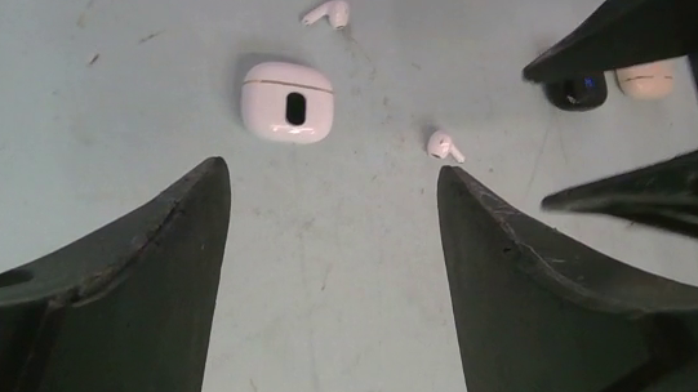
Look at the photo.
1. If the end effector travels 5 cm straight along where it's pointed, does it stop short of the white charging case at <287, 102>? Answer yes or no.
yes
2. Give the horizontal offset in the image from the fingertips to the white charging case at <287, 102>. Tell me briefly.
Something like 2.5 cm left.
